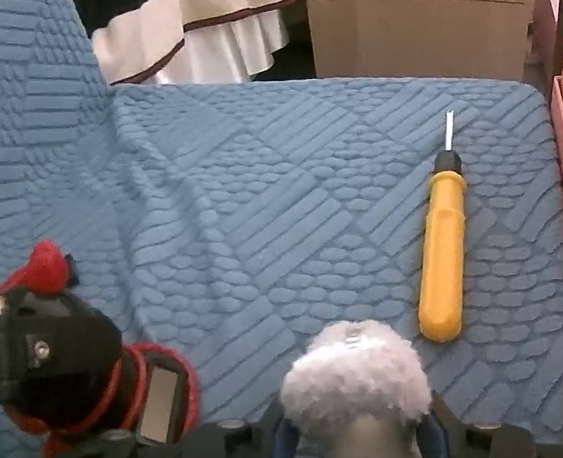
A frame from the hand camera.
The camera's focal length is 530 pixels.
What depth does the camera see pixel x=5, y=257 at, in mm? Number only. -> 328
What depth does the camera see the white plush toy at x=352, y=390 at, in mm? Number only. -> 105
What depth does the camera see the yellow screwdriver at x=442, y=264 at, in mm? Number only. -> 220
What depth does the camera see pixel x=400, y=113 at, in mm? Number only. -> 340
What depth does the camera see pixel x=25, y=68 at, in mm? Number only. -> 366
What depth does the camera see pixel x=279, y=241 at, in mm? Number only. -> 276
